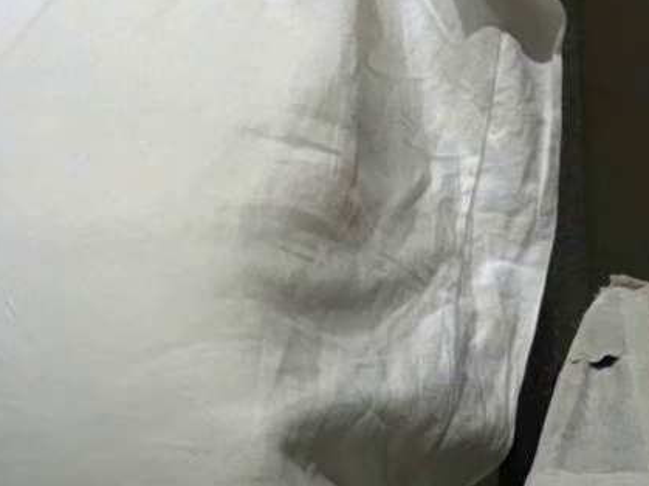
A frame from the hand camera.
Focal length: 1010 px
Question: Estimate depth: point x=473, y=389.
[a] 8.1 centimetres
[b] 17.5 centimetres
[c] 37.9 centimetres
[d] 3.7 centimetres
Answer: c

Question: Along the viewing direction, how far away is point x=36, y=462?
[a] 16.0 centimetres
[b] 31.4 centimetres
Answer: b

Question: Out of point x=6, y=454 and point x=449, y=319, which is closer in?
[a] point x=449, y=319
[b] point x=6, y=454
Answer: b

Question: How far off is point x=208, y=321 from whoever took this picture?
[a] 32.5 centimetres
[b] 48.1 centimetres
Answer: a

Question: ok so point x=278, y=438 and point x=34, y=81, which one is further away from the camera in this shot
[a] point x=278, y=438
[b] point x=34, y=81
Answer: b

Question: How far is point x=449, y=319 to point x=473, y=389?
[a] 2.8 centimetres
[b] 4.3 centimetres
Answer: a

